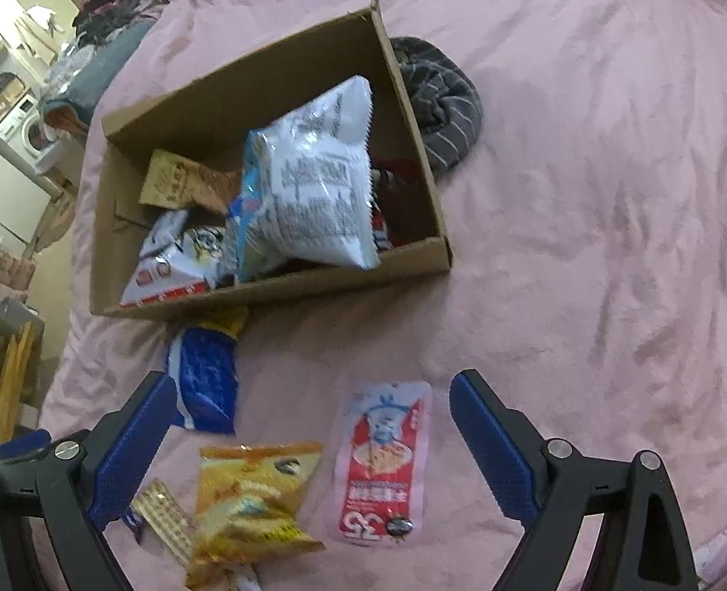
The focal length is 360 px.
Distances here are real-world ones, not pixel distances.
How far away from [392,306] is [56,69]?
3.674 ft

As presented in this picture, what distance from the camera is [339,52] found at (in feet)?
0.78

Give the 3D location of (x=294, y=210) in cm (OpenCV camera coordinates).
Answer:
(-3.5, -4.3, 17.8)

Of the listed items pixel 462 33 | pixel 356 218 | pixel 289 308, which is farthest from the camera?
pixel 462 33

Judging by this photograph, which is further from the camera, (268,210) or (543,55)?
(543,55)

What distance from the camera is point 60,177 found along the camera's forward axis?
2.499 feet

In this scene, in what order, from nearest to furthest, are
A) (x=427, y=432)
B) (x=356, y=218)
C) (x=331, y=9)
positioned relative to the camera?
1. (x=356, y=218)
2. (x=427, y=432)
3. (x=331, y=9)

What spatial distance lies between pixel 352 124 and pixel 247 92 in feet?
0.47

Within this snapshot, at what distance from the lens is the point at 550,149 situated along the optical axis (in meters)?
0.27

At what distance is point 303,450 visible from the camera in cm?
22.1

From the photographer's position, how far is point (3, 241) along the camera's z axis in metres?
1.43

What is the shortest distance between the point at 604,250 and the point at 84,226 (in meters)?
0.61

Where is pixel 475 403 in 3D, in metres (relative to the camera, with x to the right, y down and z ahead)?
(0.033, 0.031, 0.099)

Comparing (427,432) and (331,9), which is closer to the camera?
(427,432)

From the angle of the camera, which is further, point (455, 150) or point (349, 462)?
point (455, 150)

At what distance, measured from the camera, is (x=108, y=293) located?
0.855 ft

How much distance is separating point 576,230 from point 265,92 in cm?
27.8

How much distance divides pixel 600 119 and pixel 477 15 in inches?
10.75

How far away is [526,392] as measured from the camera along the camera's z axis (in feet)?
0.66

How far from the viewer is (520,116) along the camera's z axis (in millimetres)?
294

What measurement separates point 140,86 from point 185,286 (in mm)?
485

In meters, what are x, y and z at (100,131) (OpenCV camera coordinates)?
(-0.416, -0.263, 0.426)

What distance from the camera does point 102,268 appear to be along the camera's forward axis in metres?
0.26
